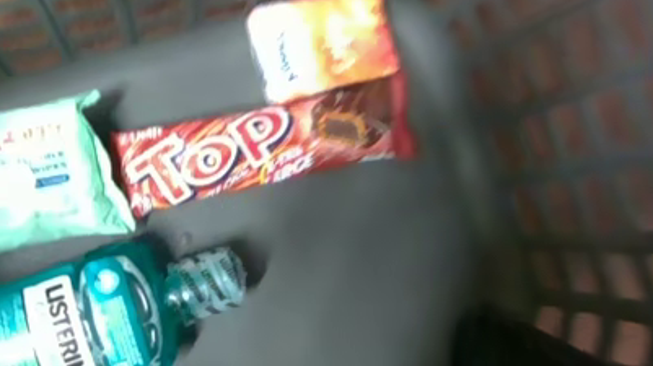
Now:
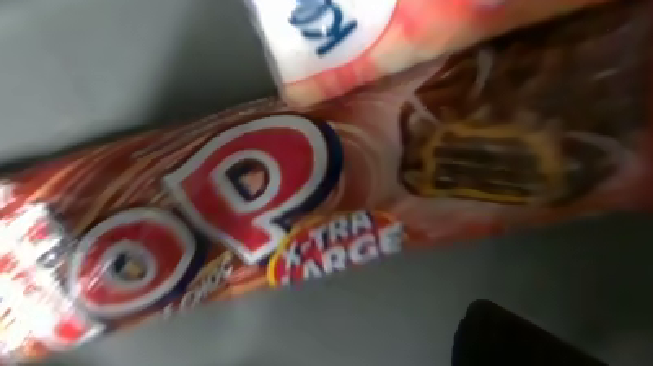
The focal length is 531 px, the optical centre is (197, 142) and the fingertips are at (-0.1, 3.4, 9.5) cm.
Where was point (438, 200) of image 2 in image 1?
[325, 142]
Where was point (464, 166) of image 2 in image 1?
[333, 128]
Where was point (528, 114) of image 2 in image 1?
[354, 111]
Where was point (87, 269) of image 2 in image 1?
[191, 161]
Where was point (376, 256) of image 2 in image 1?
[303, 169]
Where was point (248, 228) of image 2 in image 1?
[256, 149]
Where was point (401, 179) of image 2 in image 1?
[312, 132]
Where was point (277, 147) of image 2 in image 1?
[271, 115]
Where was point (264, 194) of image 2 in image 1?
[264, 132]
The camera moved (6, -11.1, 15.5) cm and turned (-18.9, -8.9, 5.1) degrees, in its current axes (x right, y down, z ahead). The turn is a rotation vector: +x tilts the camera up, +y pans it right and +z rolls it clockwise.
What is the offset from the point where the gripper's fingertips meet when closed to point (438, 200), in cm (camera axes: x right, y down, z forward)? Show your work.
In image 1: (325, 142)
Lens distortion: small
Without the rotation = (325, 142) rotated by (18.9, 8.9, -5.1) degrees = (419, -62)
Disparity in y = -62 - 200 = -262 px
Pixels from centre = -62 - 142 = -204 px
Depth = (focal length · move down - pixels from centre · move ahead) / disparity = (531 · (-11.1) - (-204) · 15.5) / (-262) = (-5894.1 - (-3162)) / (-262) = -2732.1 / (-262) = 10.4 cm
Right of the camera = (x - centre x) · depth / focal length = (438 - 197) · 10.4 / 531 = 4.7 cm
Down from the camera = (y - centre y) · depth / focal length = (200 - 142) · 10.4 / 531 = 1.1 cm
Offset = (right, down, depth) - fingertips = (4.7, 1.1, 10.4) - (-0.1, 3.4, 9.5) = (4.8, -2.3, 0.9) cm
Between the fingers? no
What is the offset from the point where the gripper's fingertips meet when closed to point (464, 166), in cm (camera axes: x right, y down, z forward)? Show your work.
In image 1: (333, 128)
Lens distortion: small
Without the rotation = (333, 128) rotated by (18.9, 8.9, -5.1) degrees = (429, -80)
Disparity in y = -80 - 166 = -246 px
Pixels from centre = -80 - 142 = -222 px
Depth = (focal length · move down - pixels from centre · move ahead) / disparity = (531 · (-11.1) - (-222) · 15.5) / (-246) = (-5894.1 - (-3441)) / (-246) = -2453.1 / (-246) = 10.0 cm
Right of the camera = (x - centre x) · depth / focal length = (464 - 197) · 10.0 / 531 = 5.0 cm
Down from the camera = (y - centre y) · depth / focal length = (166 - 142) · 10.0 / 531 = 0.5 cm
Offset = (right, down, depth) - fingertips = (5.0, 0.5, 10.0) - (-0.1, 3.4, 9.5) = (5.1, -2.9, 0.5) cm
Between the fingers? no
